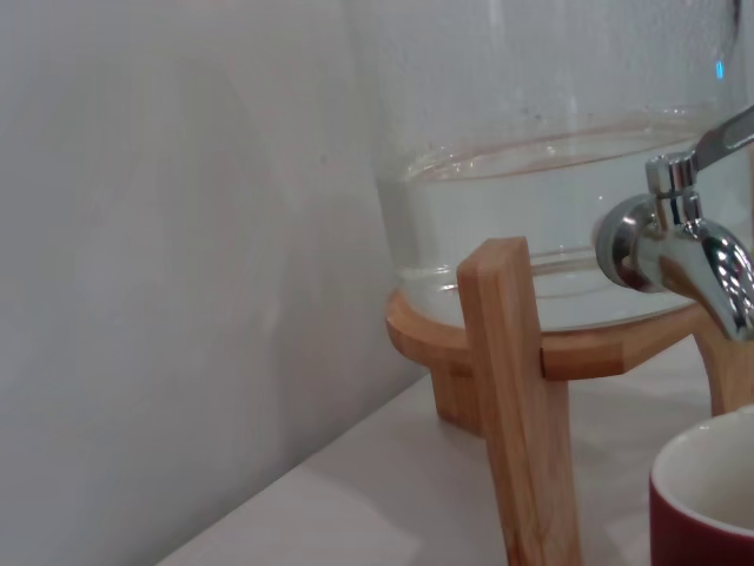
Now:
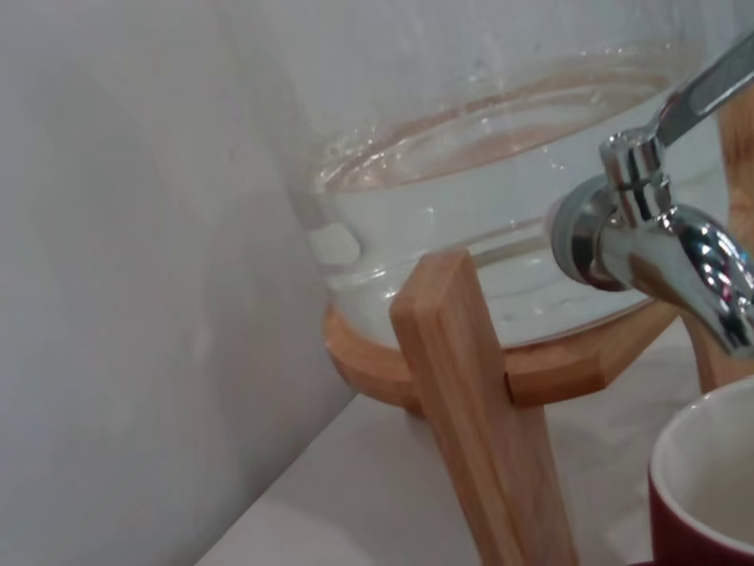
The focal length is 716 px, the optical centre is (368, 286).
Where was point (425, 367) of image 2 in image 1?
[478, 321]
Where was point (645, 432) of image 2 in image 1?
[657, 455]
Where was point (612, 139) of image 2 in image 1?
[656, 159]
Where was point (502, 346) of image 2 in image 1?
[541, 328]
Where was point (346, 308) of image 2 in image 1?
[410, 288]
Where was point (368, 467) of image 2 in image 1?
[399, 454]
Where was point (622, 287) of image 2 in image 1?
[650, 287]
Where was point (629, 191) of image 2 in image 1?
[665, 200]
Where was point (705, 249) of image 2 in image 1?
[721, 255]
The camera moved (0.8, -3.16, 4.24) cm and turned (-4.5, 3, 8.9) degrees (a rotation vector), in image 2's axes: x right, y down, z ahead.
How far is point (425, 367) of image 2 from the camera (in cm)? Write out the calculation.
Match in image 1: (478, 321)
Lens distortion: small
Without the rotation = (478, 321) rotated by (4.5, -3, -8.9) degrees = (440, 250)
Disparity in y = 250 - 367 = -117 px
Pixels from centre = 250 - 286 = -36 px
Depth = (focal length * move down - pixels from centre * move ahead) / disparity = (716 * (-3.16) - (-36) * 4.24) / (-117) = (-2262.56 - (-152.64)) / (-117) = -2109.92 / (-117) = 18.0 cm
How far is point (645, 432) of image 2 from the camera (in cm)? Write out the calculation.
Match in image 1: (657, 455)
Lens distortion: small
Without the rotation = (657, 455) rotated by (4.5, -3, -8.9) degrees = (629, 352)
Disparity in y = 352 - 432 = -80 px
Pixels from centre = 352 - 286 = 66 px
Depth = (focal length * move down - pixels from centre * move ahead) / disparity = (716 * (-3.16) - 66 * 4.24) / (-80) = (-2262.56 - 279.84) / (-80) = -2542.4 / (-80) = 31.8 cm
